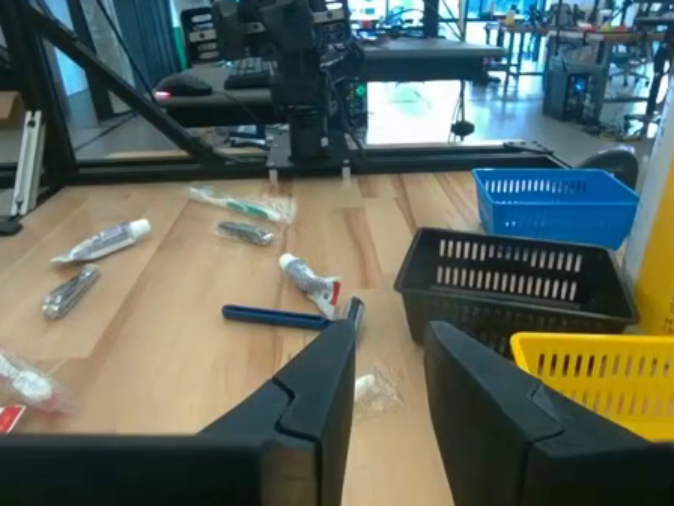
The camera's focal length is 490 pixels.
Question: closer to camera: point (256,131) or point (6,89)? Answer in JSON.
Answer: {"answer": "point (6,89)"}

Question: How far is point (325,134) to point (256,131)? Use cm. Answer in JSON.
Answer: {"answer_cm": 34.5}

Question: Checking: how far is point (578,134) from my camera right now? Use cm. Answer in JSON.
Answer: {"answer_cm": 346.6}

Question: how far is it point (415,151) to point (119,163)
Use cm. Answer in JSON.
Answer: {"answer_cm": 46.1}

